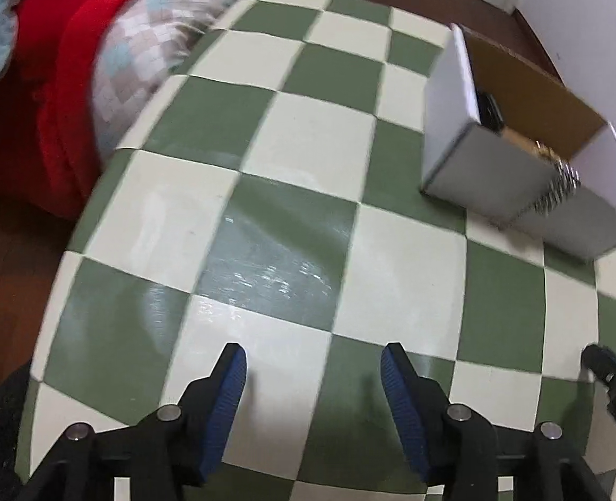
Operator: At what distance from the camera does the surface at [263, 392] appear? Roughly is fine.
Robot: roughly 15cm
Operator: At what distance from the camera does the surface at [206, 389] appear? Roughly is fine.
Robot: roughly 9cm
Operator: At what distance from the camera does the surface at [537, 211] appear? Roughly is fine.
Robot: roughly 17cm
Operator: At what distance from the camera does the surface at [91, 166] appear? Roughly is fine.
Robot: roughly 30cm
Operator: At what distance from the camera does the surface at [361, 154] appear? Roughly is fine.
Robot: roughly 21cm
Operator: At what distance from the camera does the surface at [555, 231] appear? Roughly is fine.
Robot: roughly 19cm
